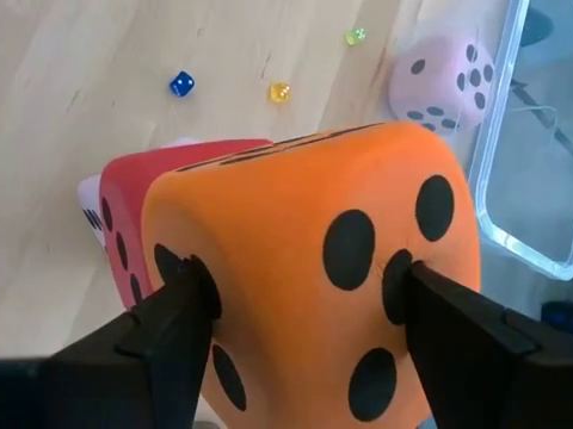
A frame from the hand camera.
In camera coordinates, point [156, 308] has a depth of 7.5 centimetres.
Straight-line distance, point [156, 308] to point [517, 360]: 6.3 centimetres.
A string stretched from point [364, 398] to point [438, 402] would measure 1.8 centimetres.
